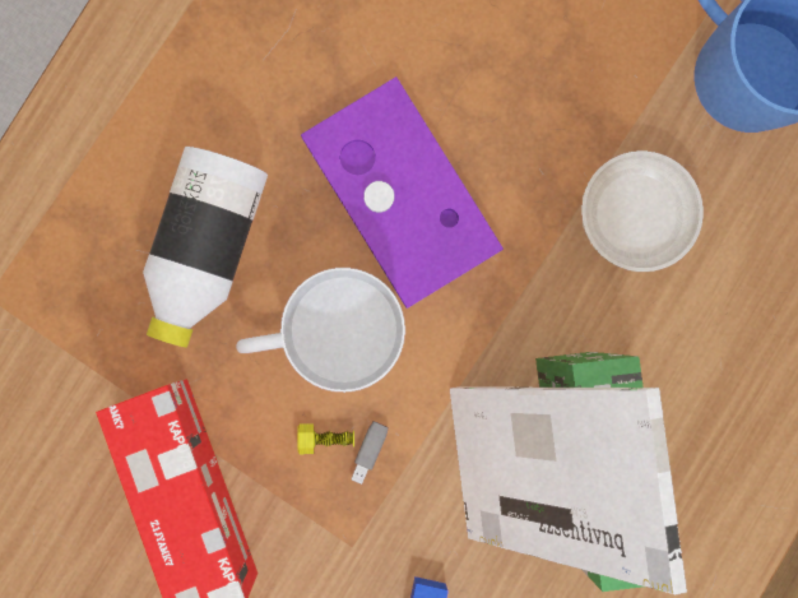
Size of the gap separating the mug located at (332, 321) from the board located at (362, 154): 7mm
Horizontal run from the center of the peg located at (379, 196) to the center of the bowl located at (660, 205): 189mm
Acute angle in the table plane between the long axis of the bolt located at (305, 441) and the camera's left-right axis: 1 degree
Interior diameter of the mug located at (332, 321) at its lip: 81mm
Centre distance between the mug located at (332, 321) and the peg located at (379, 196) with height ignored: 99mm
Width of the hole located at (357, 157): 26mm
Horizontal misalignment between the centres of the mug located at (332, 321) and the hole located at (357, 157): 125mm
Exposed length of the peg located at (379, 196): 8mm
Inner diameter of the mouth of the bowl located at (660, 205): 82mm
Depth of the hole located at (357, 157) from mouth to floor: 8mm
